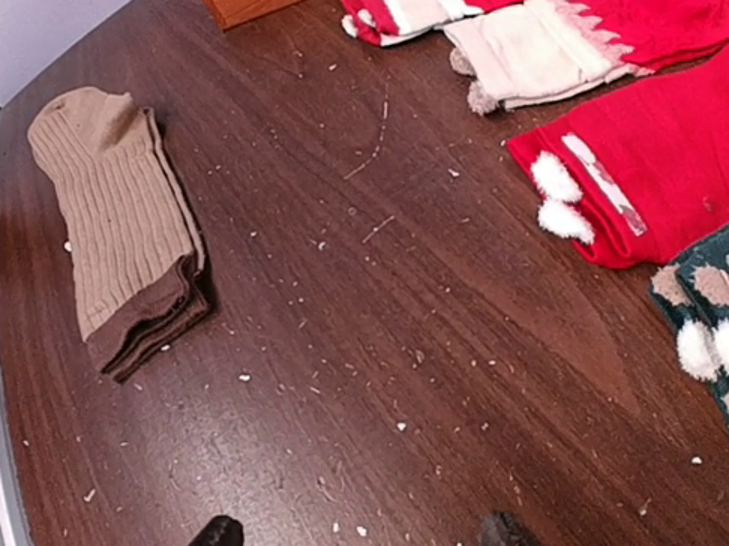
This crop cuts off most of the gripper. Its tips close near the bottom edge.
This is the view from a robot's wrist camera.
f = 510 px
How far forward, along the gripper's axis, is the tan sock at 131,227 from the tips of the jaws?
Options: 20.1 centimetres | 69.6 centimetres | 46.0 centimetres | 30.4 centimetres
20.1 centimetres
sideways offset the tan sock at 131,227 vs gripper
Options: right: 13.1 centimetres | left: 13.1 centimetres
left: 13.1 centimetres
